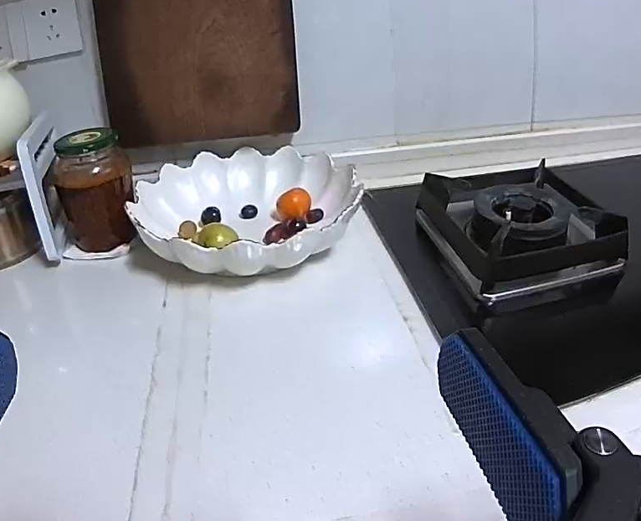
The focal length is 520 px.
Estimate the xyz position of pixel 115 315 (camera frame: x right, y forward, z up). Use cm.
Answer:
(-21.1, 50.7, -6.2)

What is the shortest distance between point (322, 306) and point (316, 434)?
0.163 m

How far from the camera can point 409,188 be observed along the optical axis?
0.737 meters

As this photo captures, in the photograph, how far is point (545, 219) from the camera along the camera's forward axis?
1.891 ft

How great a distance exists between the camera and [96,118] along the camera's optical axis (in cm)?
67.2

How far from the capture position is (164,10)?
58.9 cm

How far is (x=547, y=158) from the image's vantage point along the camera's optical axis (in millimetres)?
815

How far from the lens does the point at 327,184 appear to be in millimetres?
680

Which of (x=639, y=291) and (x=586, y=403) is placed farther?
(x=639, y=291)

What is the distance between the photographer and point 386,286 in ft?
1.782

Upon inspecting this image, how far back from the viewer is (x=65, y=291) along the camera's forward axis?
21.24 inches

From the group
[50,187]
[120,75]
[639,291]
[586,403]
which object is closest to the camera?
[586,403]

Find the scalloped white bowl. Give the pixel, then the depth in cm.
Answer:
(245,261), 51.1 cm

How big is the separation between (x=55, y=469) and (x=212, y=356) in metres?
0.175

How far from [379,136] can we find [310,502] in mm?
574

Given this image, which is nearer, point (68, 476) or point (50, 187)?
point (68, 476)

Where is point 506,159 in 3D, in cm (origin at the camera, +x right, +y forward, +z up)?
(31.5, 80.9, 15.6)

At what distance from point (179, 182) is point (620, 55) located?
799 mm
